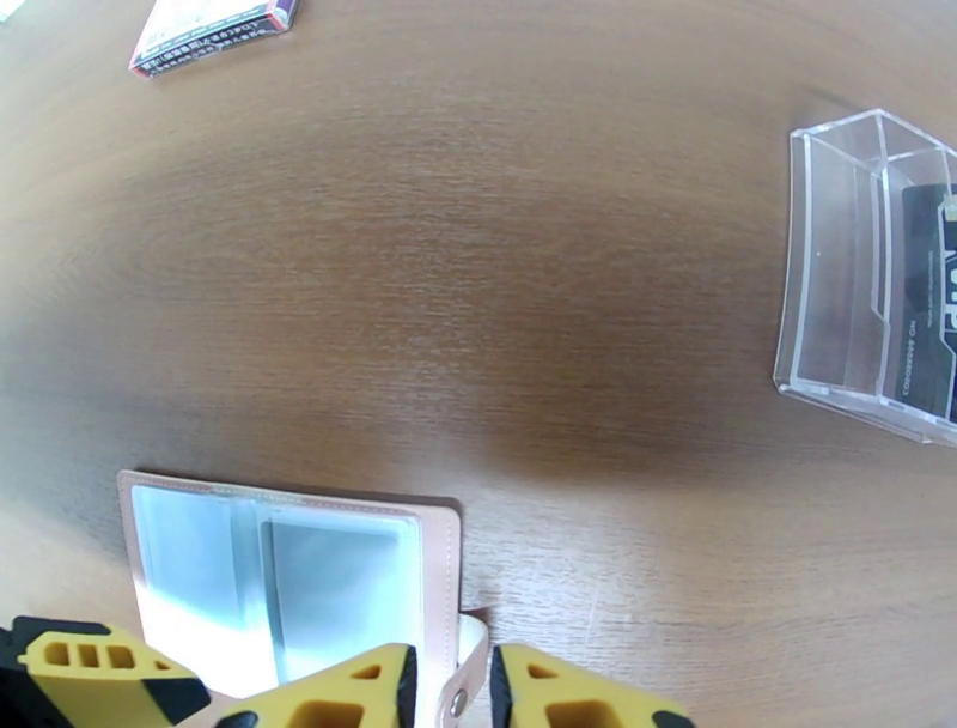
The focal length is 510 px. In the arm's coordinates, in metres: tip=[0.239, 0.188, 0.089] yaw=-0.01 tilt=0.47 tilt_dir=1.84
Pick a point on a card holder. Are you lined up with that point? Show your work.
Card holder: pixel (263, 587)
Where the gripper would land: (508, 534)
Offset right in the picture ≈ -0.095 m
Offset up in the picture ≈ -0.027 m
Picture right, in the arm's axes = (cos(yaw), sin(yaw)) = (cos(-0.01), sin(-0.01)) = (1.000, -0.010)
Picture up, in the arm's axes = (-sin(yaw), cos(yaw)) = (0.010, 1.000)
Move = offset right × picture right + offset up × picture up = -0.095 × (1.000, -0.010) + (-0.027) × (0.010, 1.000) = (-0.095, -0.026) m
Target = tip + move = (0.239, 0.188) + (-0.095, -0.026) = (0.144, 0.162) m
Distance to move = √((-0.095)² + (-0.026)²) = 0.098 m
Lined up (within 0.02 m)? 0.098 ≥ 0.02, so no
